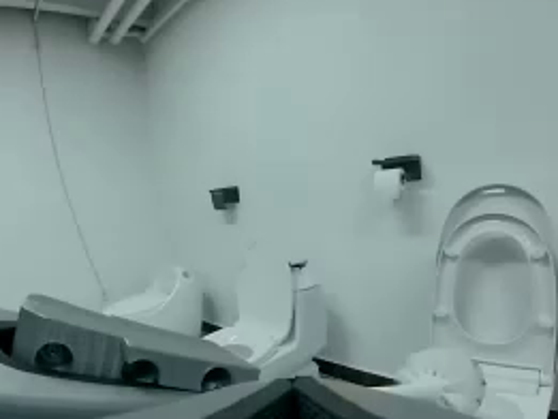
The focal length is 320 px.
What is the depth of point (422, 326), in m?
1.321
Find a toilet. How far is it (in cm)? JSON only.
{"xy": [279, 332], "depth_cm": 135.2}
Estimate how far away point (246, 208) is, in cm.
197.2
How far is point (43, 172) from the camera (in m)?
2.107
